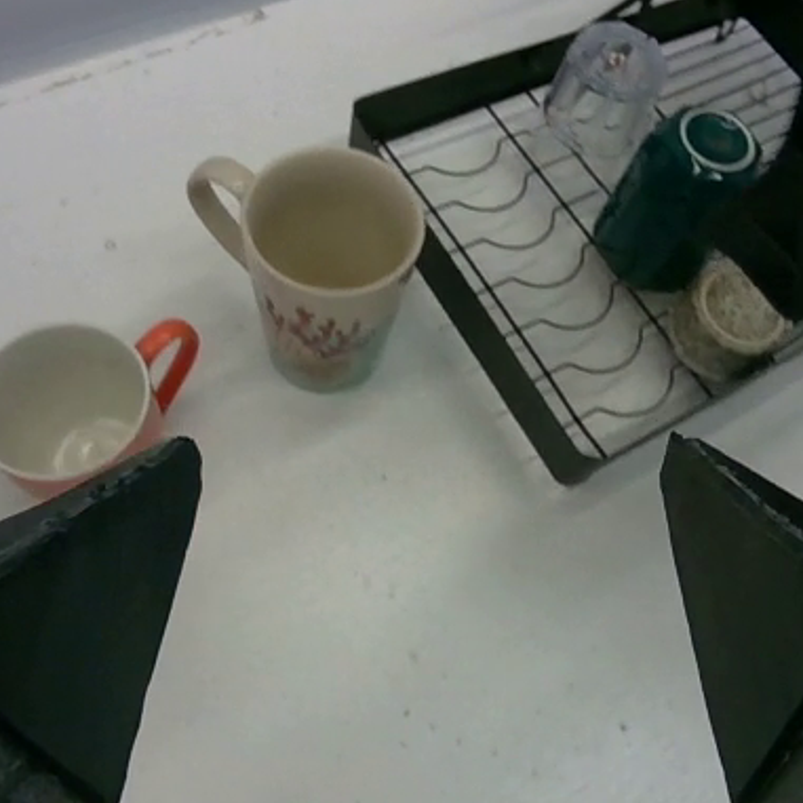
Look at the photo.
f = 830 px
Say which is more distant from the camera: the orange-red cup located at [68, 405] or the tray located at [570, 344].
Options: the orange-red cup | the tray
the tray

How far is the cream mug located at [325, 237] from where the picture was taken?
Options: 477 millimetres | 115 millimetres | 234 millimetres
477 millimetres

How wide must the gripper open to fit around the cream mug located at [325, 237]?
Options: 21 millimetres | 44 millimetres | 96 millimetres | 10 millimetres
96 millimetres

